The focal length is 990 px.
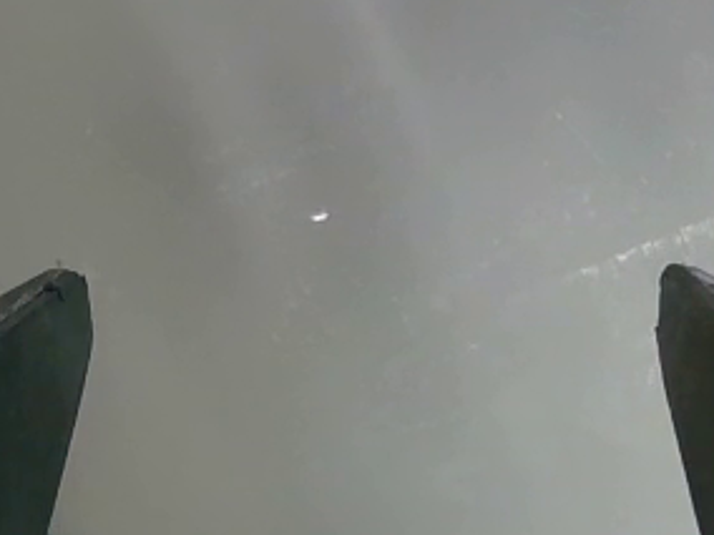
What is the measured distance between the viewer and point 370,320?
266 millimetres

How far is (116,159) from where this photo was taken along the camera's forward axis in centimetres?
26.1

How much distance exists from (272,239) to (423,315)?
0.045m

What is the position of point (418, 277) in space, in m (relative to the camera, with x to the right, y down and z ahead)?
(0.016, 0.002, 0.259)

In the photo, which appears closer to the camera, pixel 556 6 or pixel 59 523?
pixel 556 6

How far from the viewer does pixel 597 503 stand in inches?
10.77

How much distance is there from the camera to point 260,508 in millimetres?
290

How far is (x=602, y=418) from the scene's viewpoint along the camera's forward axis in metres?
0.265

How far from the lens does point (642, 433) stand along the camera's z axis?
26.4 centimetres

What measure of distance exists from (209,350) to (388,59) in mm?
96

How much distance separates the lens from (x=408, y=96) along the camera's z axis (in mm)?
243

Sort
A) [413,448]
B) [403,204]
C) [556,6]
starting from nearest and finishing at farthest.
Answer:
[556,6], [403,204], [413,448]

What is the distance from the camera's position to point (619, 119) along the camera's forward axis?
237mm

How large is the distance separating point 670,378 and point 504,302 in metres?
0.113

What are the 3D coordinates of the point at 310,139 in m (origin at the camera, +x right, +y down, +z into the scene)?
(-0.012, -0.033, 0.251)

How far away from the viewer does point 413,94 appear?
0.243m

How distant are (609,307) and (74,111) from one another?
14.9 cm

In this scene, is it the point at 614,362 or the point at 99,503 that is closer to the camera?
the point at 614,362

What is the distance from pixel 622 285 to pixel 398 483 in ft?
0.276

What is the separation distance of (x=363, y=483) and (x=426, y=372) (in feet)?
0.128

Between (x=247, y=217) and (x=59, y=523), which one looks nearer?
(x=247, y=217)

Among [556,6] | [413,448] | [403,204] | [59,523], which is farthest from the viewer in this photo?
[59,523]

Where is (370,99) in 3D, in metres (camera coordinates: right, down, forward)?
(0.003, -0.043, 0.245)
